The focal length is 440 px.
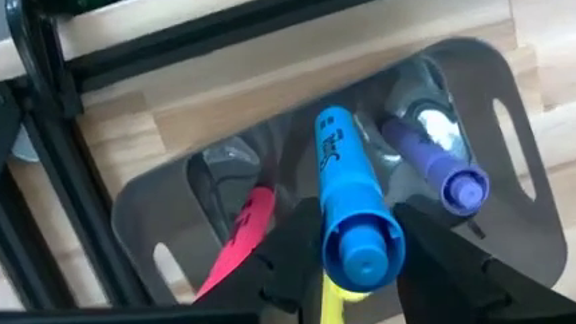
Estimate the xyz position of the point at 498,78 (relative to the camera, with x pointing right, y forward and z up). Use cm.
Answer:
(9.8, 19.2, 3.9)

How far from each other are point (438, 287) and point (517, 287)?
0.01 m

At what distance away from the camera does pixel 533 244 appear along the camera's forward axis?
0.22 meters

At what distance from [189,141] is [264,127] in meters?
0.05

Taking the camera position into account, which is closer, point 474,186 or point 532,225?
point 474,186

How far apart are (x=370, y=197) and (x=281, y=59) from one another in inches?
7.22

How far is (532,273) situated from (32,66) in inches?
11.10

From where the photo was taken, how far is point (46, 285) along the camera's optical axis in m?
0.30

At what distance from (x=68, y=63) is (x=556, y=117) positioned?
0.978ft

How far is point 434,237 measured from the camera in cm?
8.3

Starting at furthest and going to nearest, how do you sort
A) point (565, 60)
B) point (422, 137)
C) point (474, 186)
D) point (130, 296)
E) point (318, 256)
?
point (130, 296) → point (565, 60) → point (422, 137) → point (474, 186) → point (318, 256)

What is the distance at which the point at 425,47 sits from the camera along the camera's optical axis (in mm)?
256

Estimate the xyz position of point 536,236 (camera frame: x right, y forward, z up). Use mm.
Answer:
(129, 216, -39)

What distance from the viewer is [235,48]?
0.27 m

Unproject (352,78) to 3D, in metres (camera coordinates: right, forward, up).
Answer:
(0.041, 0.266, 0.052)

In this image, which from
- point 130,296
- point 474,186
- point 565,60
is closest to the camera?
point 474,186

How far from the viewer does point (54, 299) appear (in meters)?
0.30

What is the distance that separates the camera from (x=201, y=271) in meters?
0.31

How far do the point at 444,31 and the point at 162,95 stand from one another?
0.18 m

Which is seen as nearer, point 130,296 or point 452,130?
point 452,130

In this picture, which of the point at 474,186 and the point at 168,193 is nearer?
the point at 474,186

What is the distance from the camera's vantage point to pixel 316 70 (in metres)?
0.27

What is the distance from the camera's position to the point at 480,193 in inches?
6.02
